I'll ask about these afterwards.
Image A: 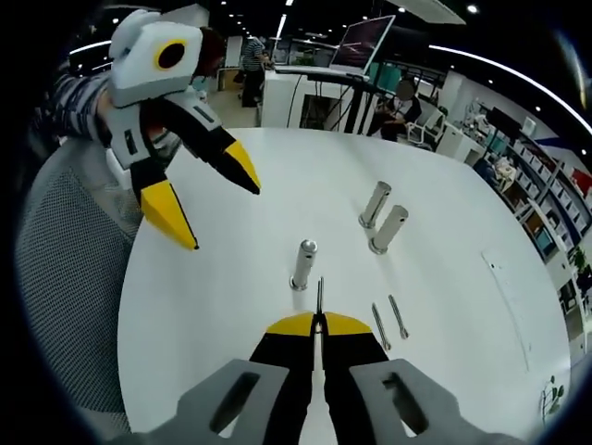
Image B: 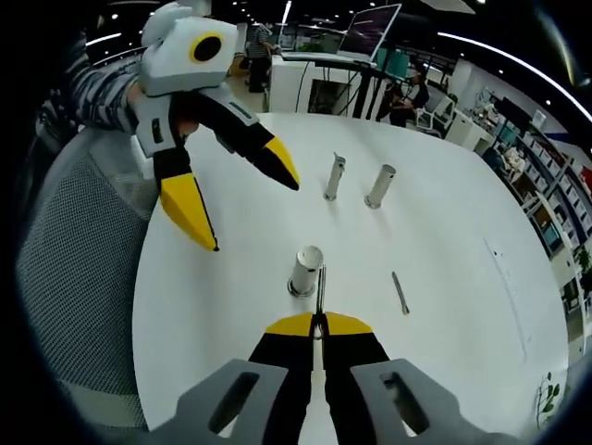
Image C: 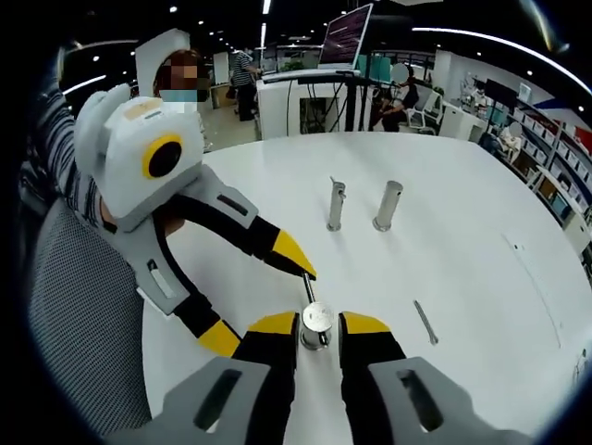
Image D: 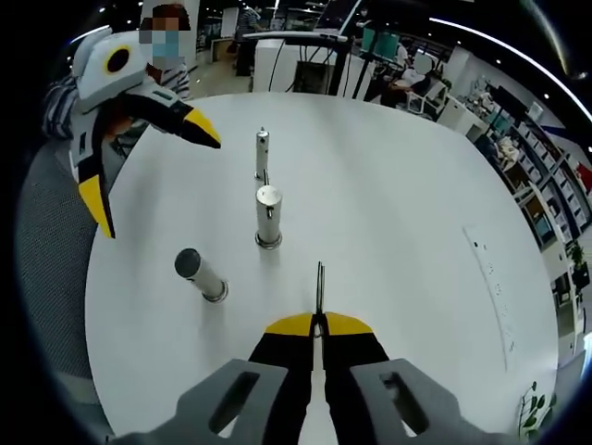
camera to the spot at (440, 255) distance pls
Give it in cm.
Estimated at 22 cm.
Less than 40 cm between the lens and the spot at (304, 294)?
Yes
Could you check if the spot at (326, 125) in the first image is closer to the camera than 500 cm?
Yes
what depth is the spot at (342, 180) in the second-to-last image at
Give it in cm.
Depth: 32 cm.
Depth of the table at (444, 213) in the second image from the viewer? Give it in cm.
The camera is 30 cm from the table at (444, 213) in the second image.
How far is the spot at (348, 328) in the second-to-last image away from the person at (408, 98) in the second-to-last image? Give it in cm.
That's roughly 248 cm.
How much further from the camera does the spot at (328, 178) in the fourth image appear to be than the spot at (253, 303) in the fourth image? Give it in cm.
My estimate is 10 cm.
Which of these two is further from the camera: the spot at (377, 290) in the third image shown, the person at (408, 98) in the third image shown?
The farther one is the person at (408, 98) in the third image shown.
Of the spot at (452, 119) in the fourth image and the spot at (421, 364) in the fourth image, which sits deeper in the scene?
The farther one is the spot at (452, 119) in the fourth image.
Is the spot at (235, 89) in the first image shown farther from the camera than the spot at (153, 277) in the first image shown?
Yes
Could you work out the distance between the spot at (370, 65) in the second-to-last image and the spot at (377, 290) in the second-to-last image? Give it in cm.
It comes to 177 cm.
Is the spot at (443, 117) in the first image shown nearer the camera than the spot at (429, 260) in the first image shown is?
No
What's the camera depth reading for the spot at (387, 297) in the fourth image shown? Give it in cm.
The spot at (387, 297) in the fourth image shown sits about 18 cm away.
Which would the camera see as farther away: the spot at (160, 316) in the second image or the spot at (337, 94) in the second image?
That's the spot at (337, 94) in the second image.
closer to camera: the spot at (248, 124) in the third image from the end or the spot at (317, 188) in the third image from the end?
Should be the spot at (248, 124) in the third image from the end.
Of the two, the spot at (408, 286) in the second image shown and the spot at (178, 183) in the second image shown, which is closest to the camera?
The spot at (178, 183) in the second image shown, I think.
